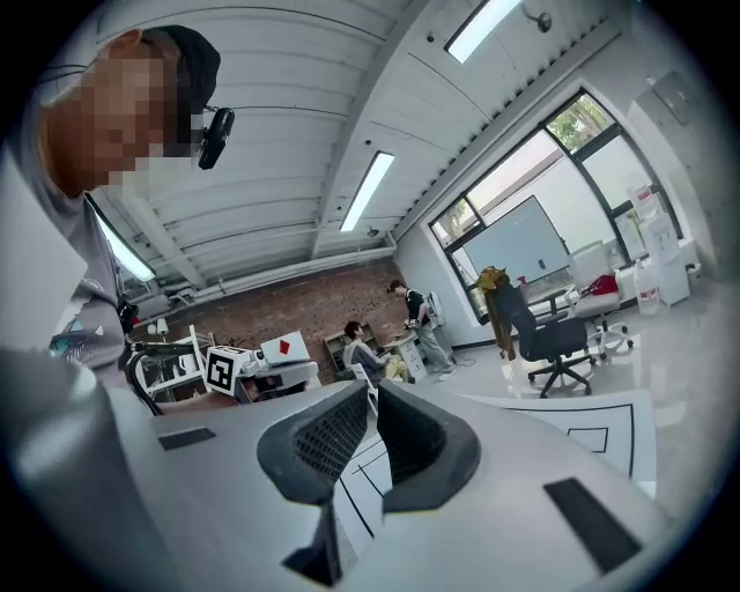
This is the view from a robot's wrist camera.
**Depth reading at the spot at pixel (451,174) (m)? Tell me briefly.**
2.24 m, roughly.

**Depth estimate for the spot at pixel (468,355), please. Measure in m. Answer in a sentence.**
It's about 2.72 m away.

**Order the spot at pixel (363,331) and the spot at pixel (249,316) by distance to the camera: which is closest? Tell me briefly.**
the spot at pixel (249,316)

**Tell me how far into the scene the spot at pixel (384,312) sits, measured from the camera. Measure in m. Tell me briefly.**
Around 3.52 m.

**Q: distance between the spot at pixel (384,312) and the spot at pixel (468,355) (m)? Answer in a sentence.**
I'd say 1.77 m.

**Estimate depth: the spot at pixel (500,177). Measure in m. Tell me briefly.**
2.01 m.

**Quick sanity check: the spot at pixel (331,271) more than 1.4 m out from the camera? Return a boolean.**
True

